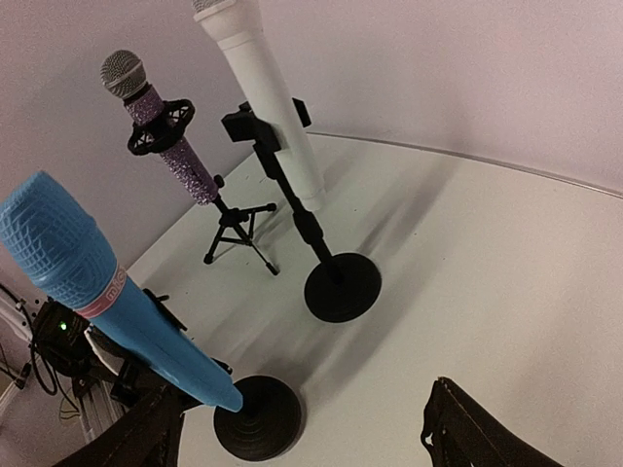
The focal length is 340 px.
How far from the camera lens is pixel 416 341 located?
366 mm

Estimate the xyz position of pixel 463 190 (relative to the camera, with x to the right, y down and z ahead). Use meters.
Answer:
(0.255, -0.071, 0.494)

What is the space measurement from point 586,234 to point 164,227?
2.929ft

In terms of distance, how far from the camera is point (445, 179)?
529 mm

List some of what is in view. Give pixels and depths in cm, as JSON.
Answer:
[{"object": "blue microphone", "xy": [108, 293], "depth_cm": 14.3}, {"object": "round-based stand", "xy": [341, 286], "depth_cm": 45.0}]

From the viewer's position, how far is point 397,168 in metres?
0.601

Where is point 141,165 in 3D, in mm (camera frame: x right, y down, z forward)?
(-398, -167, 741)

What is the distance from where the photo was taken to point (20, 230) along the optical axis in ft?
0.340

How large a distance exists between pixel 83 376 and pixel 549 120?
0.731 metres

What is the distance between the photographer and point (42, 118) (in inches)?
21.52

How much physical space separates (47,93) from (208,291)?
56.6 centimetres

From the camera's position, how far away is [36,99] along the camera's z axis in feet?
1.717

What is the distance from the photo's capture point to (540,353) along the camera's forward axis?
0.931ft

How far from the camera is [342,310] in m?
0.426

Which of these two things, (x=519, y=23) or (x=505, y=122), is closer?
(x=519, y=23)

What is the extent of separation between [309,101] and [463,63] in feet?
1.415

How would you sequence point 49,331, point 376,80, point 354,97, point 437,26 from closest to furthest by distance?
point 49,331 < point 437,26 < point 376,80 < point 354,97

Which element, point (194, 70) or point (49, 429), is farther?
point (194, 70)
